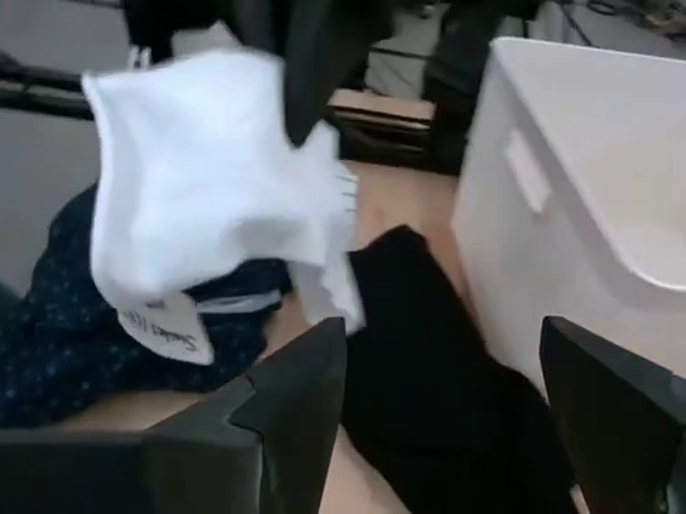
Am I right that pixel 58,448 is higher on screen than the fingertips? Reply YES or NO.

NO

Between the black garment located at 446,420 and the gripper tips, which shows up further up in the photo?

the gripper tips

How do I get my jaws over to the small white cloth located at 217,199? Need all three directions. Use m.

0.065 to the left, 0.024 up, 0.041 forward

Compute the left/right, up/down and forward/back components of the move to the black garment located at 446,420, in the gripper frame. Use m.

0.023 to the right, 0.177 down, 0.185 forward

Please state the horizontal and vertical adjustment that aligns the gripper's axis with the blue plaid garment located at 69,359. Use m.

0.242 to the left, 0.122 down

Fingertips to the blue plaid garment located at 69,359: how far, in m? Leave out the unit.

0.326

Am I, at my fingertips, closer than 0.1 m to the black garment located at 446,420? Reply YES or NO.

NO

